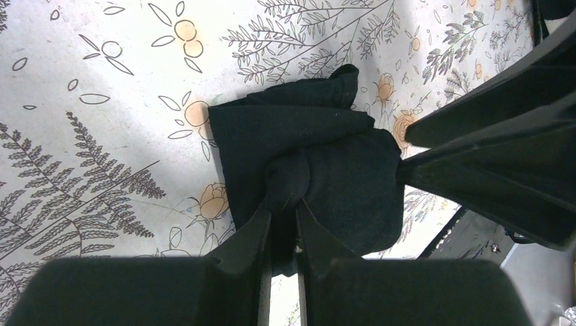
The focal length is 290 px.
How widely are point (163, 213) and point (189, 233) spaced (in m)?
0.017

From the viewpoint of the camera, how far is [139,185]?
12.8 cm

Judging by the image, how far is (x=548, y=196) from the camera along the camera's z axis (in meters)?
0.123

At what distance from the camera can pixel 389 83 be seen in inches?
8.19

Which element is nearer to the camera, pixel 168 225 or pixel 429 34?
pixel 168 225

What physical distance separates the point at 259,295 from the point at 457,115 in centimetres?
16.0

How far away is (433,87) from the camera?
0.238 metres

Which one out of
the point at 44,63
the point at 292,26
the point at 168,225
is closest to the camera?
the point at 44,63

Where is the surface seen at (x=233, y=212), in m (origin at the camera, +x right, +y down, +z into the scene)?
(-0.028, 0.025, 0.149)

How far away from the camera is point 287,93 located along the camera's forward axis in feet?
0.498

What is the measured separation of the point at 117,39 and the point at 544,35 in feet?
1.367

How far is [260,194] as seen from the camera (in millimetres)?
146

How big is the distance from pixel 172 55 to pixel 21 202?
0.081 m

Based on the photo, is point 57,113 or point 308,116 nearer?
point 57,113

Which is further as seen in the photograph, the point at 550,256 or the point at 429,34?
the point at 550,256

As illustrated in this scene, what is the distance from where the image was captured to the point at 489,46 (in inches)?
10.95

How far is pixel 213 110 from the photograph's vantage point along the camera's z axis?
0.136 m

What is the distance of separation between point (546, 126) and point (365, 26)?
0.118m

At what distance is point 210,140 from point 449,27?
220mm

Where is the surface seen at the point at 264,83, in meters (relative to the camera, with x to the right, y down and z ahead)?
(-0.013, -0.042, 0.155)

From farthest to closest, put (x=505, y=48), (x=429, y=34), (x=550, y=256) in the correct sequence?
1. (x=550, y=256)
2. (x=505, y=48)
3. (x=429, y=34)

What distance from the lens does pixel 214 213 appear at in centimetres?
14.9

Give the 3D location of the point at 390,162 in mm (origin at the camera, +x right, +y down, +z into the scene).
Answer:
(57, 0, 162)
